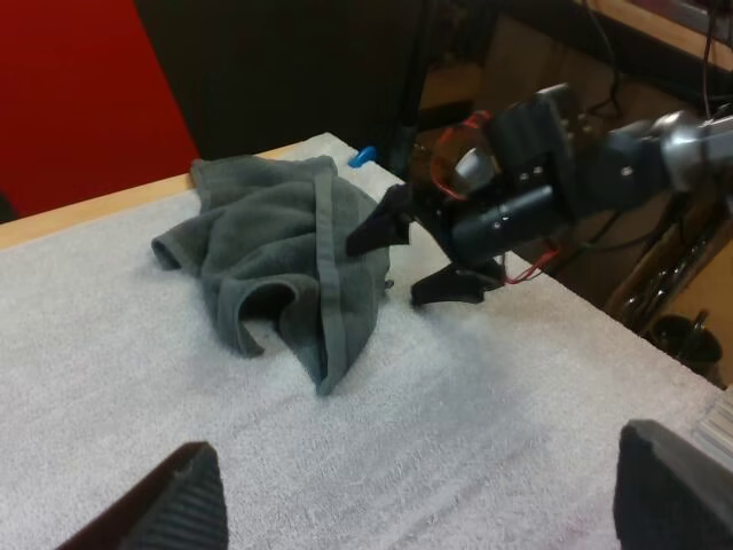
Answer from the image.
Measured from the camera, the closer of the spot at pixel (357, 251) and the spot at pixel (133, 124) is the spot at pixel (357, 251).
